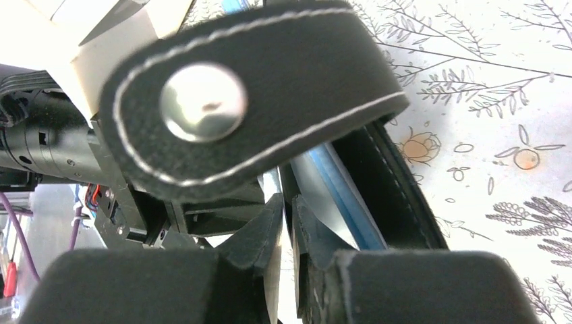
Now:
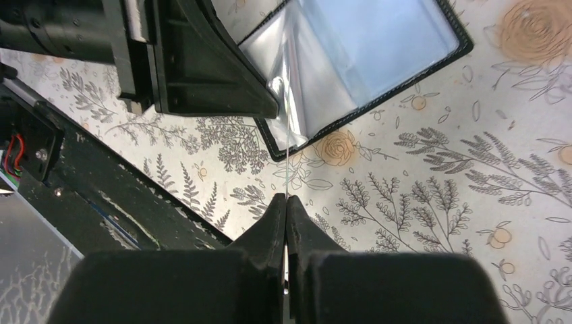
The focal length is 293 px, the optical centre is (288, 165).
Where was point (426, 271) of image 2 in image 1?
on the gripper
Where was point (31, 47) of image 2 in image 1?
moved
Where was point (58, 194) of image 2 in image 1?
[120, 232]
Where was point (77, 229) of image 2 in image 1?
hidden
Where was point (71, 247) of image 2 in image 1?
hidden
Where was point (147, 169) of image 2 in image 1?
hidden
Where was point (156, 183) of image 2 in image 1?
hidden
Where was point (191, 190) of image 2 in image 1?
hidden
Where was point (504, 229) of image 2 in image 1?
out of view
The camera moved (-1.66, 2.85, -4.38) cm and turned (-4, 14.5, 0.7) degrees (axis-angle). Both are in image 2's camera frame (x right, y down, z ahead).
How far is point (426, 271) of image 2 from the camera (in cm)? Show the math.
Match in image 1: it moves with the camera, so can't triangulate
Estimated depth ≈ 3.2 cm
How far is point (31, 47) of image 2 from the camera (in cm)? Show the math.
Match in image 1: it moved, so can't triangulate
Estimated depth ≈ 19.2 cm
